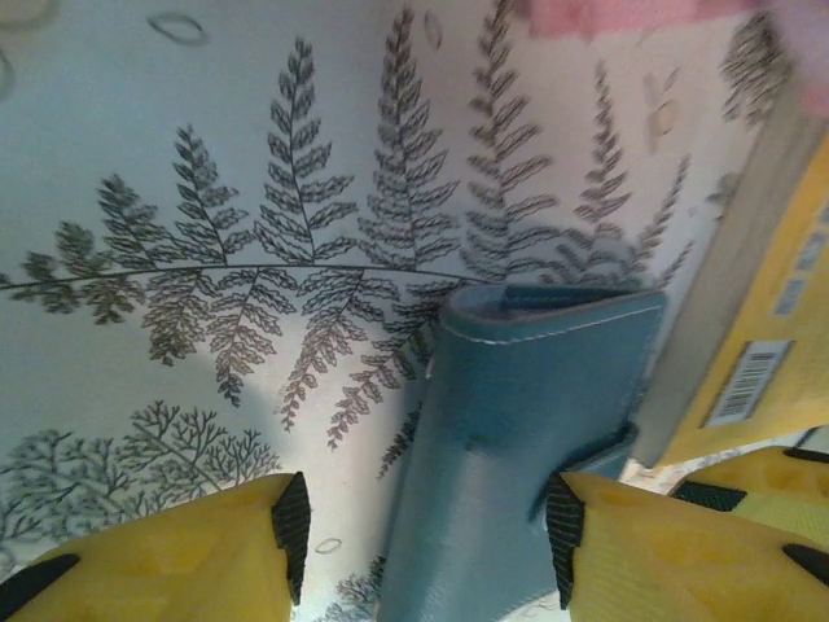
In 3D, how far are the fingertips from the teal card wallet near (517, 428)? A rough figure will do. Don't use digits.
Twenty-three millimetres.
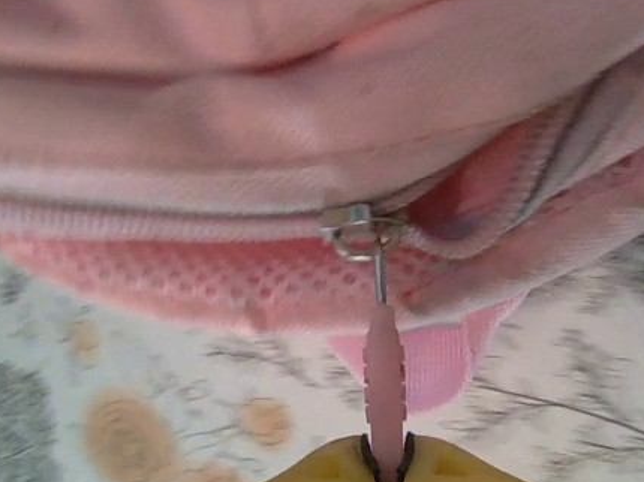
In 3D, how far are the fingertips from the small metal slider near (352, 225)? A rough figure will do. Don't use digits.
Forty millimetres.
